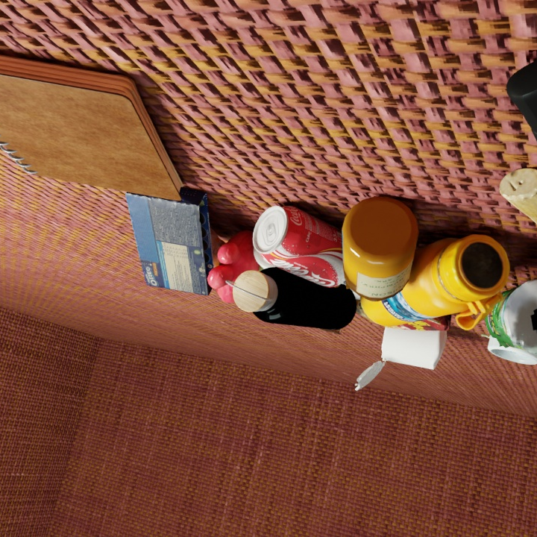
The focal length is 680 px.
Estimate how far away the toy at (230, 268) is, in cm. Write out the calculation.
Edges: (252, 231), (209, 285)
Physical span parallel to the image plane ≈ 8.3 cm
Span in the image = √((252 − 209)² + (285 − 231)²) = 69 px
Distance = focal length × physical span ÷ span in the image = 680 × 8.3 ÷ 69 = 81.8 cm
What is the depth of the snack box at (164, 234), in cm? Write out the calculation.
Edges: (182, 187), (182, 291)
Physical span parallel to the image plane ≈ 11.7 cm
Span in the image = 291 − 187 = 104 px
Distance = focal length × physical span ÷ span in the image = 680 × 11.7 ÷ 104 = 76.5 cm
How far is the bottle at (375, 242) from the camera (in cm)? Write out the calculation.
Edges: (379, 196), (379, 299)
Physical span parallel to the image plane ≈ 10.1 cm
Span in the image = 299 − 196 = 103 px
Distance = focal length × physical span ÷ span in the image = 680 × 10.1 ÷ 103 = 66.7 cm
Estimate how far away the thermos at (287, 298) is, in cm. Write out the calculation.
Edges: (233, 283), (354, 316)
Physical span parallel to the image plane ≈ 14.2 cm
Span in the image = √((354 − 233)² + (316 − 283)²) = 125 px
Distance = focal length × physical span ÷ span in the image = 680 × 14.2 ÷ 125 = 77.2 cm
